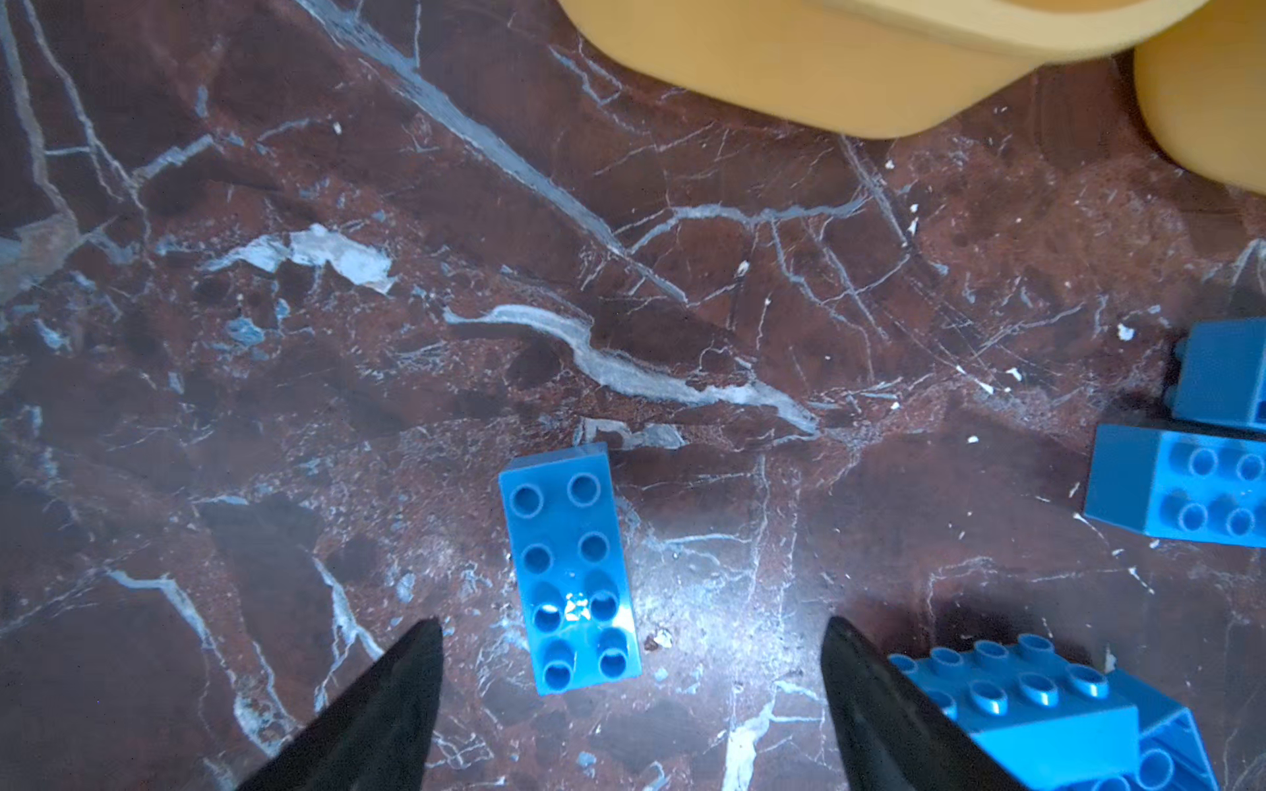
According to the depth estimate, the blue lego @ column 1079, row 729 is 130mm from the camera.
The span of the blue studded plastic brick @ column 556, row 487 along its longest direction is 65mm.
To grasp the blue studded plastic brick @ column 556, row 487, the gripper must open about 30mm.
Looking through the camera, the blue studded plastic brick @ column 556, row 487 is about 126mm away.
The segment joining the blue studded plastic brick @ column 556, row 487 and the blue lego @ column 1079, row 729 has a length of 167mm.
